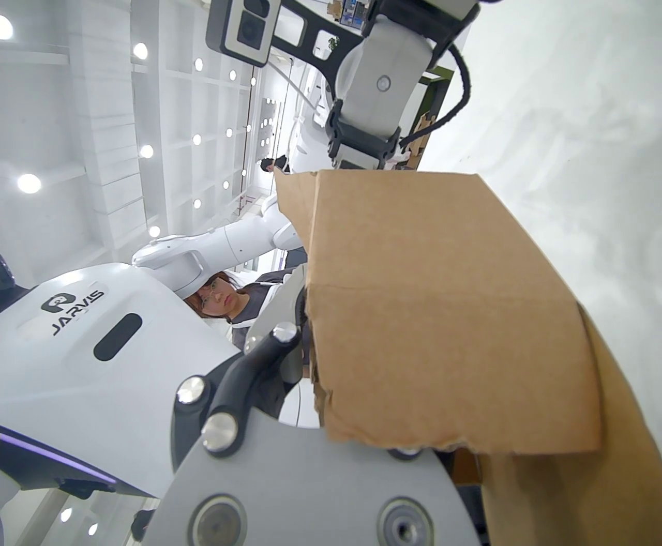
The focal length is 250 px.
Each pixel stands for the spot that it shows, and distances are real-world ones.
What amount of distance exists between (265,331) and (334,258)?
1.50 inches

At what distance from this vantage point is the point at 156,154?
437.6cm

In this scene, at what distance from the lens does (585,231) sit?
0.203 meters

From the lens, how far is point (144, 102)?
3.984 metres

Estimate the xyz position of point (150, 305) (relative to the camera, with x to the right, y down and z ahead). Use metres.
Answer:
(-0.246, 0.060, 0.340)

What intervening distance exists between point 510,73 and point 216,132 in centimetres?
675.0

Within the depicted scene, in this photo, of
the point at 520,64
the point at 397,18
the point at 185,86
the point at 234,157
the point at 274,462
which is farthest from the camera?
the point at 234,157

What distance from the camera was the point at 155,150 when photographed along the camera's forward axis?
14.249ft

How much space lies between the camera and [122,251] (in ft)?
14.003

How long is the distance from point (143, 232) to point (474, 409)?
5680 mm

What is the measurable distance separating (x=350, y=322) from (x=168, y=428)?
0.339 m

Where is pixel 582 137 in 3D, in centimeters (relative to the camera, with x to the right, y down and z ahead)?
(25.3, -12.4, 21.7)

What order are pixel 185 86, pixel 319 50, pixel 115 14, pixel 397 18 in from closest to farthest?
pixel 397 18 → pixel 319 50 → pixel 115 14 → pixel 185 86

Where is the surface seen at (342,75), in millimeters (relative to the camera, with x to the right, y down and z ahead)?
(13, -143, 182)

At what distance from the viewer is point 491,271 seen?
0.076 metres

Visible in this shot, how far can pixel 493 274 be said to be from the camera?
7.5cm

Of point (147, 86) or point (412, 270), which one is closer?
point (412, 270)

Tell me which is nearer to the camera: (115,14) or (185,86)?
(115,14)

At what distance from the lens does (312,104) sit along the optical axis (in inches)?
10.61

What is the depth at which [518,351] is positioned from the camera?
6.1cm

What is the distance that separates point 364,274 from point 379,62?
137 mm

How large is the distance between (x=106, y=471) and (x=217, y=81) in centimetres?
697.1

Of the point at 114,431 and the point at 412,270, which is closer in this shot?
the point at 412,270
